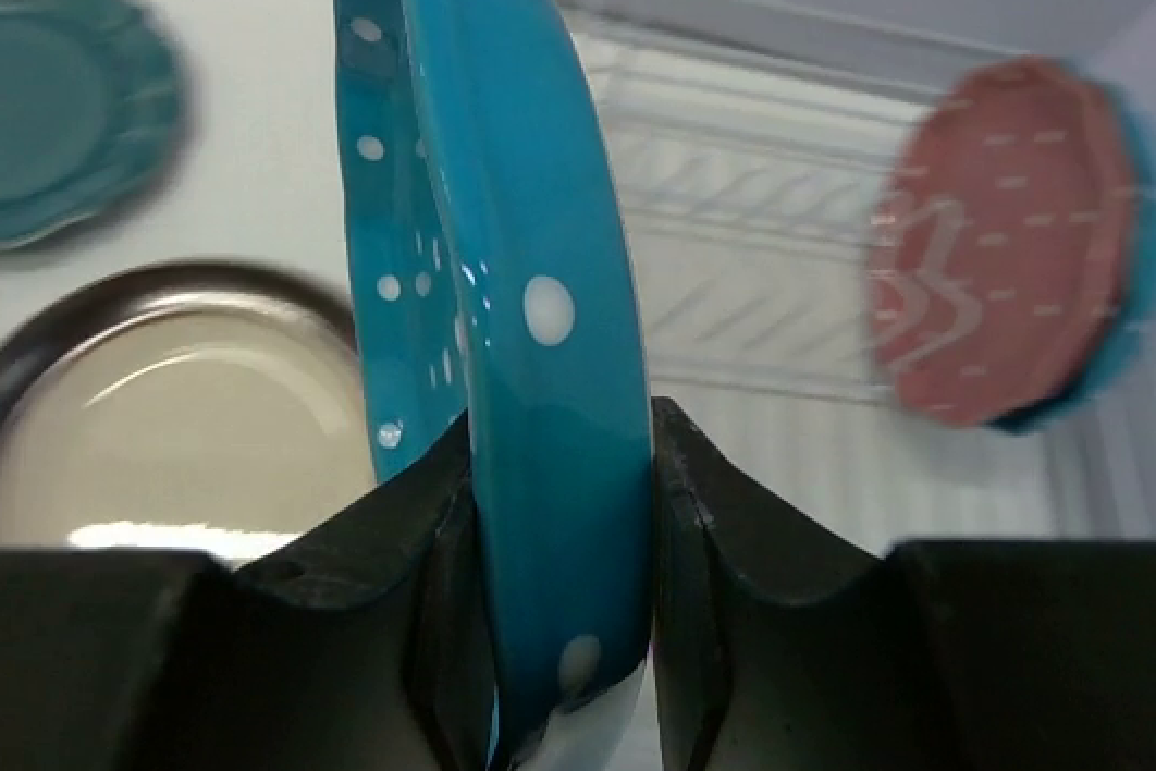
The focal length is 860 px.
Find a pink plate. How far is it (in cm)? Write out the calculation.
Position in the image: (1004, 216)
Opposite edges: (927, 412), (1076, 76)
Apparent size = sqrt((1076 - 927)^2 + (412 - 76)^2) = 368 px
Real size ≈ 18.5 cm
Distance = focal length * real size / apparent size = 860 * 18.5 / 368 = 43.2 cm
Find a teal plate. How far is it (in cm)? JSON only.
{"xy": [31, 86], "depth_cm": 48.7}
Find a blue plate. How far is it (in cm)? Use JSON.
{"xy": [490, 282], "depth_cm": 9.8}
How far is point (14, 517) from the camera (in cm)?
39.2
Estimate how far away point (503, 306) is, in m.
0.098
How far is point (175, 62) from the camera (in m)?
0.502
